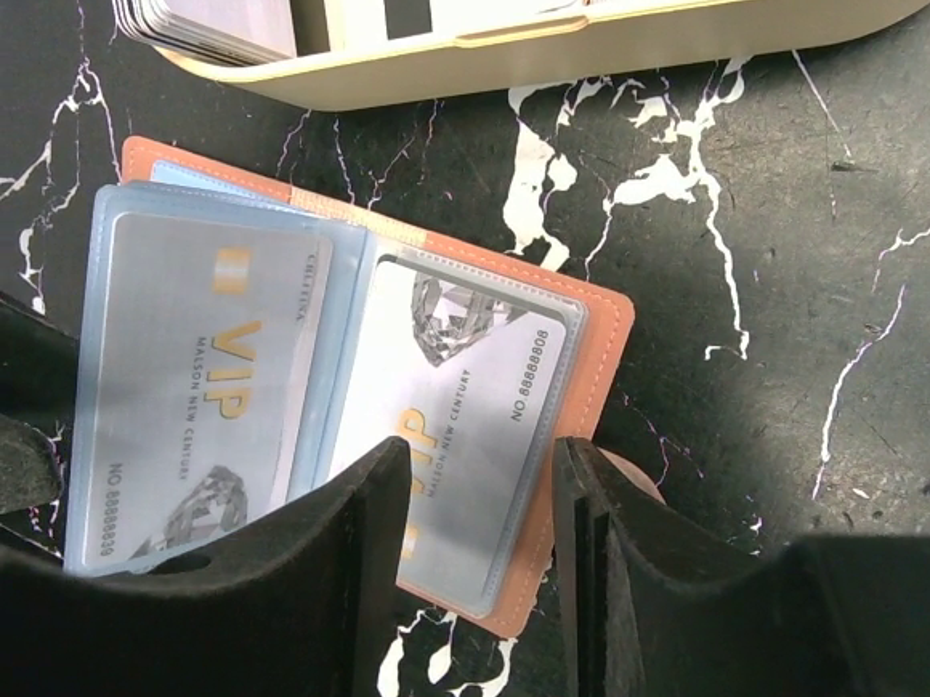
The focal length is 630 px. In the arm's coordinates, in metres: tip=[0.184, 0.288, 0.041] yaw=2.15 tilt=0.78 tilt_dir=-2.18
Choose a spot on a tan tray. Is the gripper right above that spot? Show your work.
Tan tray: pixel (722, 23)
Where the gripper would land: (503, 432)
Offset right in the picture ≈ 0.050 m
Offset up in the picture ≈ 0.086 m
Picture right, in the arm's axes = (cos(yaw), sin(yaw)) = (cos(2.15), sin(2.15)) = (-0.547, 0.837)
Picture up, in the arm's axes = (-sin(yaw), cos(yaw)) = (-0.837, -0.547)
Move = offset right * picture right + offset up * picture up = 0.050 * (-0.547, 0.837) + 0.086 * (-0.837, -0.547) = (-0.099, -0.005) m
Target = tip + move = (0.184, 0.288) + (-0.099, -0.005) = (0.085, 0.283) m
Distance to move = sqrt((-0.099)^2 + (-0.005)^2) = 0.099 m
Lined up (within 0.02 m)? 0.099 >= 0.02, so no
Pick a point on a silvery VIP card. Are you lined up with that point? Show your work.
Silvery VIP card: pixel (460, 362)
Where the gripper would land: (503, 432)
Offset right in the picture ≈ -0.012 m
Offset up in the picture ≈ 0.017 m
Picture right, in the arm's axes = (cos(yaw), sin(yaw)) = (cos(2.15), sin(2.15)) = (-0.547, 0.837)
Picture up, in the arm's axes = (-sin(yaw), cos(yaw)) = (-0.837, -0.547)
Move = offset right * picture right + offset up * picture up = -0.012 * (-0.547, 0.837) + 0.017 * (-0.837, -0.547) = (-0.008, -0.019) m
Target = tip + move = (0.184, 0.288) + (-0.008, -0.019) = (0.176, 0.269) m
Distance to move = sqrt((-0.008)^2 + (-0.019)^2) = 0.021 m
Lined up (within 0.02 m)? 0.021 >= 0.02, so no
